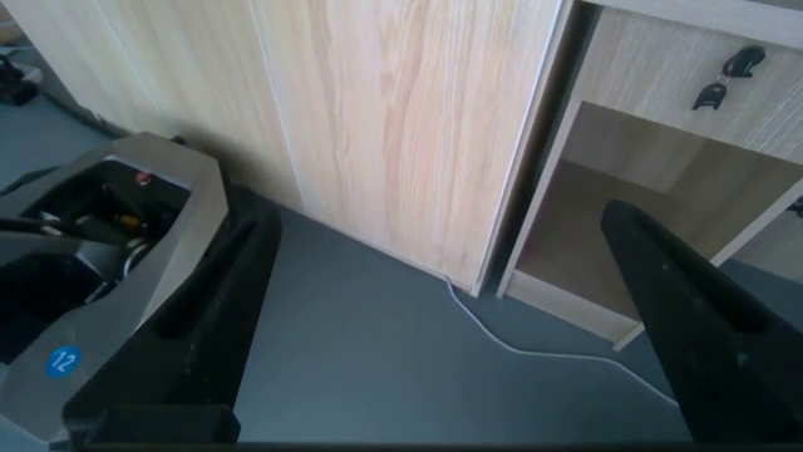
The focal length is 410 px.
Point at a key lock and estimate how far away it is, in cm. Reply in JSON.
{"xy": [745, 60], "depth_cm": 39.9}
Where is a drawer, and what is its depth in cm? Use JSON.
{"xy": [656, 58], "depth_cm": 43.8}
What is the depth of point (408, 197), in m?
0.776
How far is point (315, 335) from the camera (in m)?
0.924
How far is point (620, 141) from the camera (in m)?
0.914
